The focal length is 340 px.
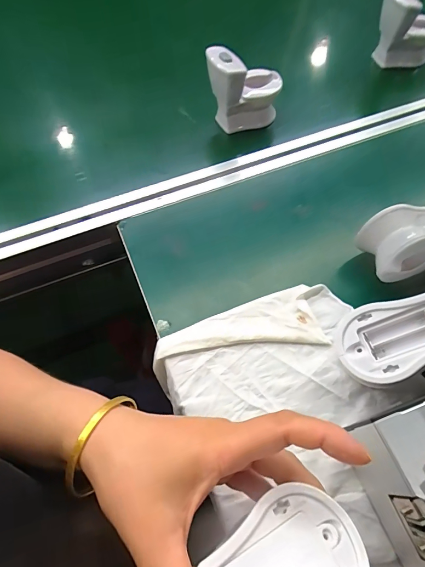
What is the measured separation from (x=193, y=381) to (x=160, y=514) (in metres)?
0.152

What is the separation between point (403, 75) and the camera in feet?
1.945

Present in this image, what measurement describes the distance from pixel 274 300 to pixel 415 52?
515mm

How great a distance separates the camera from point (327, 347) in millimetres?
333

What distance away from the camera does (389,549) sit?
0.838ft

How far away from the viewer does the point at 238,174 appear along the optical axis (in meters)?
0.452

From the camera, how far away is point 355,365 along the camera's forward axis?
0.914 ft

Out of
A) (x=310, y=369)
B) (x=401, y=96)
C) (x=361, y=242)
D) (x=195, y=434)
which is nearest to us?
(x=195, y=434)

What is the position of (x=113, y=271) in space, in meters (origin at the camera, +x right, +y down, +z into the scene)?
(-0.193, -0.024, 0.665)

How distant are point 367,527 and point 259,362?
15.0 cm

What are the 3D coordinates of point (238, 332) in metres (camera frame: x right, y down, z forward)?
(0.026, 0.048, 0.338)

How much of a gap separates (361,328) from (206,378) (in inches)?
5.74

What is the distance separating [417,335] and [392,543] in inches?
6.23

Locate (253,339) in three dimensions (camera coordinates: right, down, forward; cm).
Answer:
(4.1, 5.5, 33.7)

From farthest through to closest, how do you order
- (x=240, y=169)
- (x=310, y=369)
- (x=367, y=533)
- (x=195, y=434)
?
(x=240, y=169)
(x=310, y=369)
(x=367, y=533)
(x=195, y=434)

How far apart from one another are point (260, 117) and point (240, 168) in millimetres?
102

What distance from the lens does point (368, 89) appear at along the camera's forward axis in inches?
24.19

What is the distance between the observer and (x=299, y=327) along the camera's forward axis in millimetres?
340

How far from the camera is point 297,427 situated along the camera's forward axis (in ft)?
0.598

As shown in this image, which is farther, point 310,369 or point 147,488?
point 310,369

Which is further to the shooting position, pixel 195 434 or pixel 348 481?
pixel 348 481

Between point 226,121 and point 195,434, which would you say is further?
point 226,121

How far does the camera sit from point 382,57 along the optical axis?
564mm
